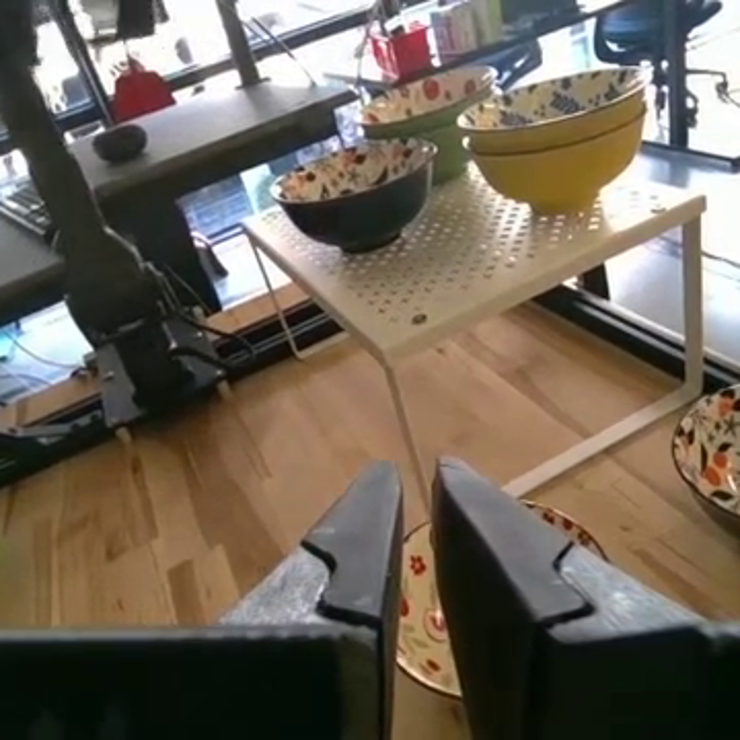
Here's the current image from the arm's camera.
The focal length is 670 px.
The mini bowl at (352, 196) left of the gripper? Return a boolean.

true

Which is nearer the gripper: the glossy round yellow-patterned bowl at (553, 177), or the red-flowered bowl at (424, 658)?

the red-flowered bowl

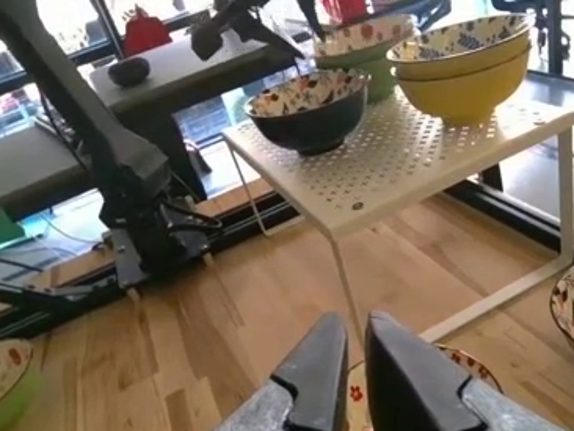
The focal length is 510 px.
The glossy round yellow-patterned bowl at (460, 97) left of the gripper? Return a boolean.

false

